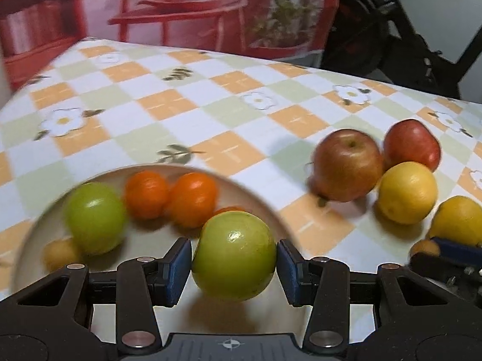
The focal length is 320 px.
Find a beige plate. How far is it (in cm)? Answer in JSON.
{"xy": [25, 253], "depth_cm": 18.1}
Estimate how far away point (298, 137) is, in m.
0.348
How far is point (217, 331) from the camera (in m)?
0.183
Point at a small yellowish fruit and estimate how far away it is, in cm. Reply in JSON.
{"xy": [62, 253], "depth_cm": 18.4}
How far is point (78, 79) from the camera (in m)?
0.399
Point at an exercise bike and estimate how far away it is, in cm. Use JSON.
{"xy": [400, 24], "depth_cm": 110.0}
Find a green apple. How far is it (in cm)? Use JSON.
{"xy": [234, 257], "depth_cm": 13.6}
